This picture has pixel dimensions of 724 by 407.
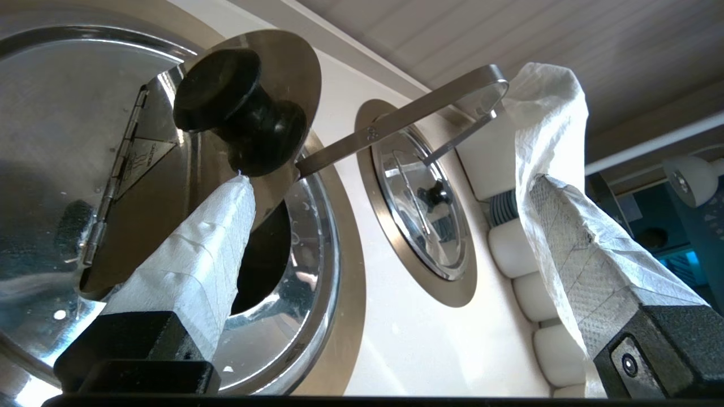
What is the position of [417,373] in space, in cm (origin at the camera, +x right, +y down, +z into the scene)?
(5.2, 15.6, 34.1)

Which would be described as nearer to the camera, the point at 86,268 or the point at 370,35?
the point at 86,268

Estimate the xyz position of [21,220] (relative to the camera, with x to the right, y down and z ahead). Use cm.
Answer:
(-13.2, 0.5, 14.1)

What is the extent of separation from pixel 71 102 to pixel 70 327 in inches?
3.99

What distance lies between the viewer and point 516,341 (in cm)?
60.6

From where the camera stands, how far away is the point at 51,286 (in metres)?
0.143

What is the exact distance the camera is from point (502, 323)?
0.587 meters

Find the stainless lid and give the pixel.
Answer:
(141,164)

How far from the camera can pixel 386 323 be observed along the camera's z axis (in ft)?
1.099

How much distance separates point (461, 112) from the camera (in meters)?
0.891

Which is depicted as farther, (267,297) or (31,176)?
(267,297)

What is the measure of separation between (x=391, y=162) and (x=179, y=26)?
0.287 metres

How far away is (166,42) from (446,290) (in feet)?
1.291

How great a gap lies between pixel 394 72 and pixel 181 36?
0.384m

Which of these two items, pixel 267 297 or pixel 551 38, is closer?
pixel 267 297

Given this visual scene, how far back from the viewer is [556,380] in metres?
0.648

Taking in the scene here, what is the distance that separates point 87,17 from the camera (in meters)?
0.190

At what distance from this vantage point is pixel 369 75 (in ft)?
1.807
